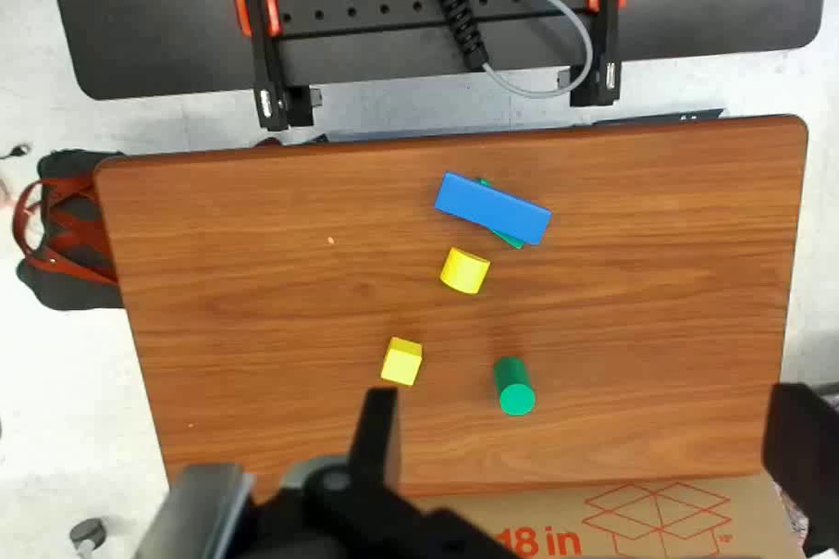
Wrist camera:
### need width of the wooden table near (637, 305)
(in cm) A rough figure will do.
about 34 cm

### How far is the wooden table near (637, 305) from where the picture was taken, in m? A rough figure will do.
about 0.60 m

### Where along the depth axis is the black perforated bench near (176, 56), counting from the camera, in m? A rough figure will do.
about 0.56 m

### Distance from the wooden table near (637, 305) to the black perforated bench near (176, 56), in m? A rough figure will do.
about 0.44 m

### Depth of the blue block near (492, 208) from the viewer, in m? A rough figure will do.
about 0.52 m

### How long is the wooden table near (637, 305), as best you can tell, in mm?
about 583 mm

